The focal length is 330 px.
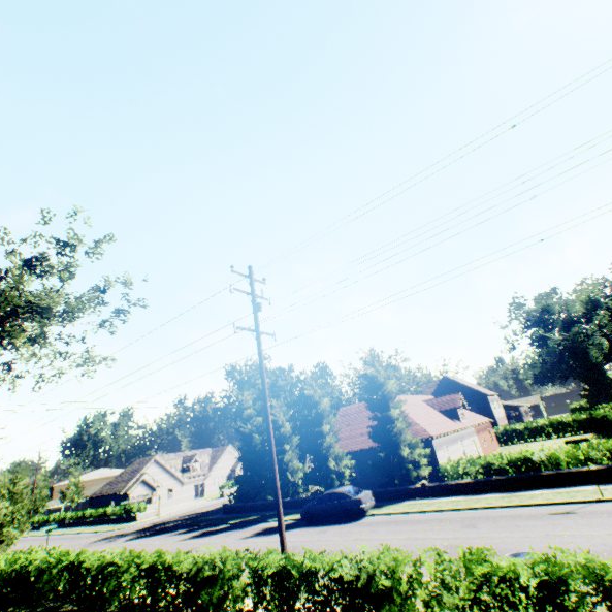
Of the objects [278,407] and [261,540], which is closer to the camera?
[261,540]

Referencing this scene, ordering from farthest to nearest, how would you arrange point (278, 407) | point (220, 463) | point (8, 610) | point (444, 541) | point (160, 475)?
point (220, 463) → point (160, 475) → point (278, 407) → point (8, 610) → point (444, 541)

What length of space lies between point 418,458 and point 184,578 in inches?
694

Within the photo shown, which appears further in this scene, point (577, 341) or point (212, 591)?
point (577, 341)

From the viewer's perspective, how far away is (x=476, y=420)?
4028 cm

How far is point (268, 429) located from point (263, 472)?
2281cm

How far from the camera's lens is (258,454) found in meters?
32.8

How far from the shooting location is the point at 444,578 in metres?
6.55

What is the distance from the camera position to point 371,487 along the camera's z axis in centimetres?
2818

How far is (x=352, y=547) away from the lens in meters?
15.0

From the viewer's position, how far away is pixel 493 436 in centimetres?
4431

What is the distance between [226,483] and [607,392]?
7666cm

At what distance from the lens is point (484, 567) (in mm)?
6133

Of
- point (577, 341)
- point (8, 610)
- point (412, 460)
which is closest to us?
point (8, 610)

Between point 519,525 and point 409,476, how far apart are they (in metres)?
10.0

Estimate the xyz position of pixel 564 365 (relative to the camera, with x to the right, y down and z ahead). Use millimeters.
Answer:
(57725, 13403, 73798)

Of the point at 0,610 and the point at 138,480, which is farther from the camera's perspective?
the point at 138,480

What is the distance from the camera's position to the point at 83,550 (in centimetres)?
1640

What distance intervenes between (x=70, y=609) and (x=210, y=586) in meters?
8.98

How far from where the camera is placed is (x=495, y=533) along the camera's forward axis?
13.2m

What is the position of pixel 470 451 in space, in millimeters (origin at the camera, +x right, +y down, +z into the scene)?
(16278, 14433, 33014)

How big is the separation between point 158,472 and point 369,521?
4652cm

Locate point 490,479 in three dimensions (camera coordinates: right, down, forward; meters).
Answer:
(11.02, 10.34, 19.90)
